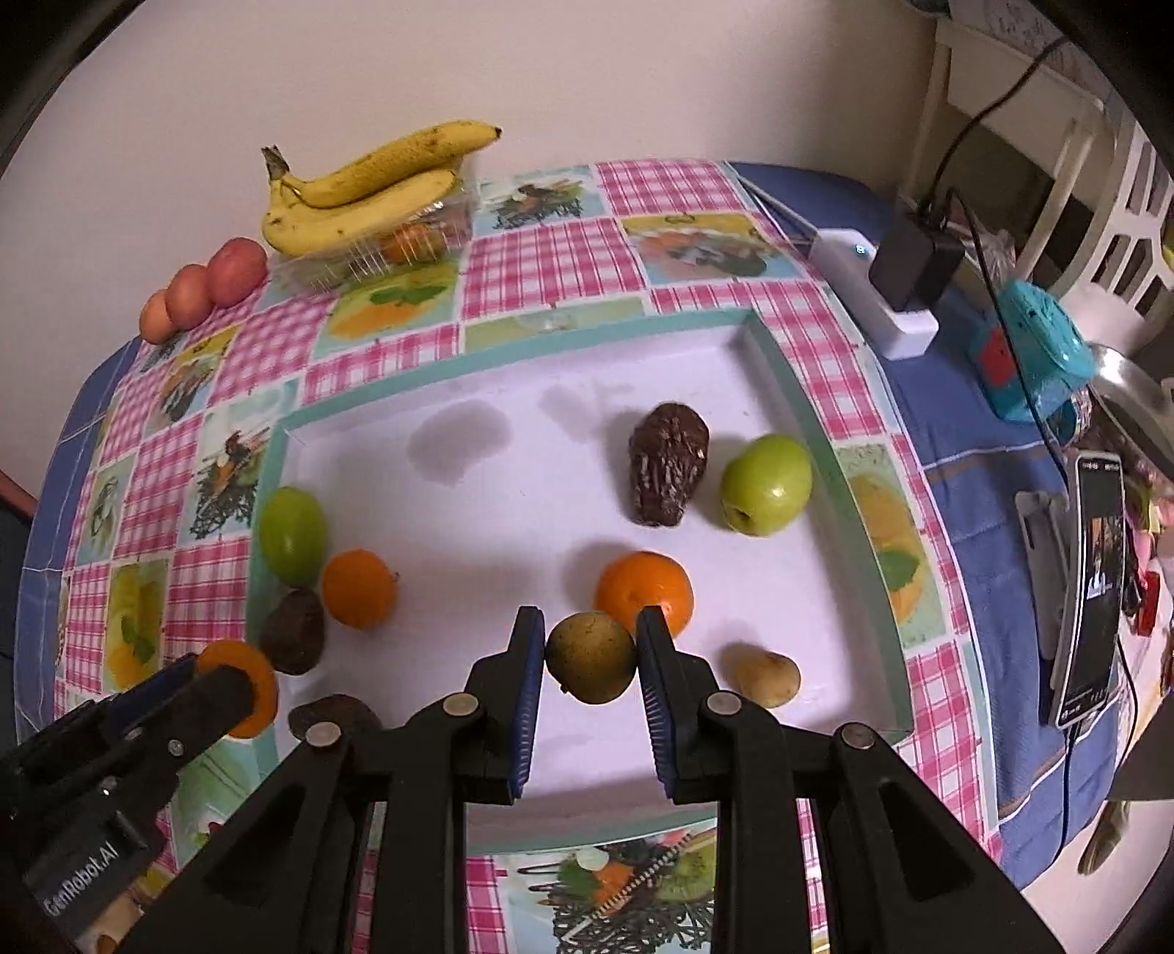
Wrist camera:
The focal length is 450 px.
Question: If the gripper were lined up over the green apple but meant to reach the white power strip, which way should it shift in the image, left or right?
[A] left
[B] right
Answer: [B]

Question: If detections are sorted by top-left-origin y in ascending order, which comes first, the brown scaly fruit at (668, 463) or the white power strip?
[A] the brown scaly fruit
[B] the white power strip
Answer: [B]

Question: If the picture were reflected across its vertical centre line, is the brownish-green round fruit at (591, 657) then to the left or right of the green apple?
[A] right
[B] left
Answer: [B]

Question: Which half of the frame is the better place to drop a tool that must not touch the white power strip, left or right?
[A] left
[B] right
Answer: [A]

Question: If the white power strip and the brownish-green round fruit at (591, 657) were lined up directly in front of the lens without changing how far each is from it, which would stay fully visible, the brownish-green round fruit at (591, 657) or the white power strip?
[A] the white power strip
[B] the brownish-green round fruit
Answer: [B]

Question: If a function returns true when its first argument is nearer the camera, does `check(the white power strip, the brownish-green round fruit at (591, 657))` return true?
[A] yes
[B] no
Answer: [B]

